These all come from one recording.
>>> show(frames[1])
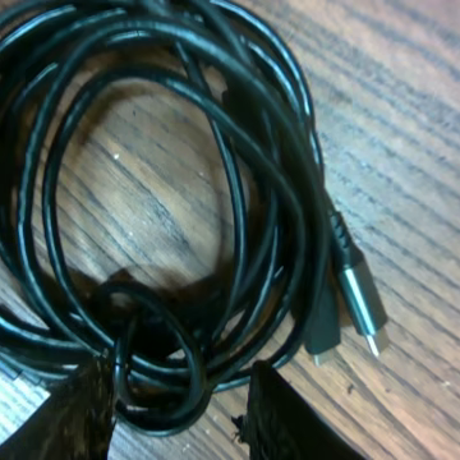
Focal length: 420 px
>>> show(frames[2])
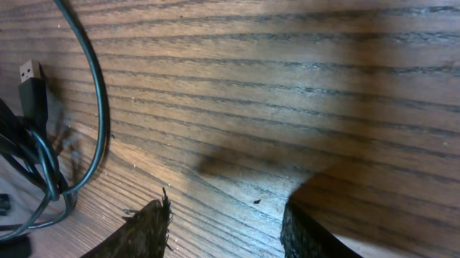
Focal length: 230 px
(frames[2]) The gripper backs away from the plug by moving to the right.
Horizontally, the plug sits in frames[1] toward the right.
